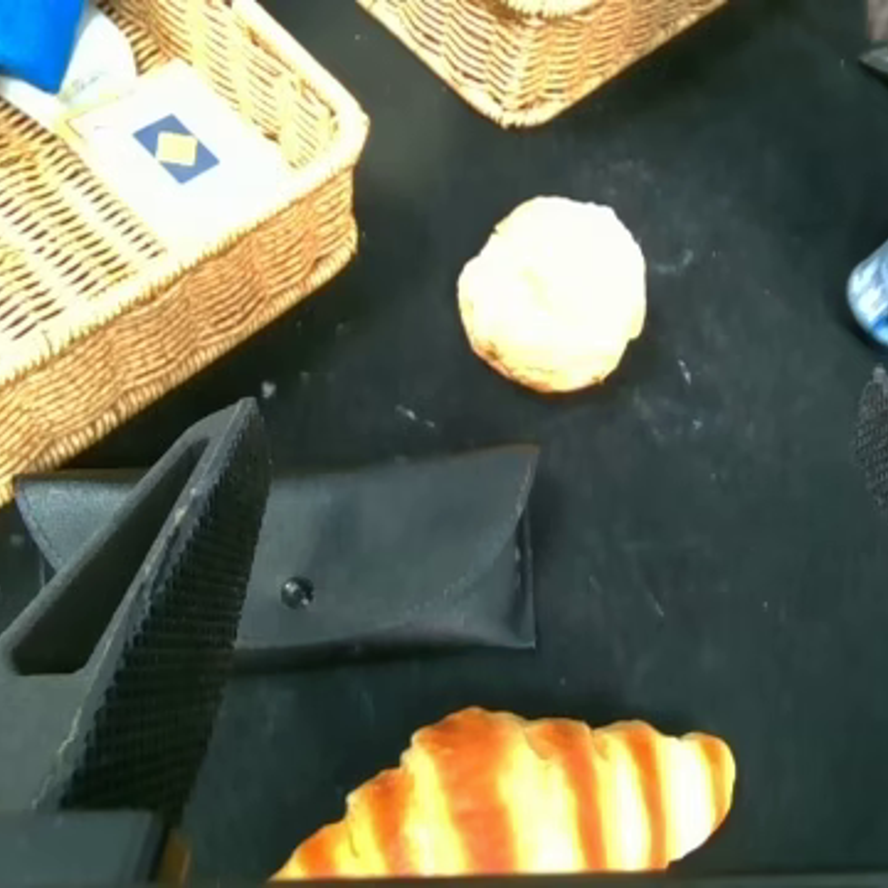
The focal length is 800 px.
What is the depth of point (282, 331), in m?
0.327
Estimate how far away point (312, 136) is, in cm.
31.6
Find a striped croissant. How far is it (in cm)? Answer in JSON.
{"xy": [516, 797], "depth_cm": 22.7}
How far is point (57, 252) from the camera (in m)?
0.313
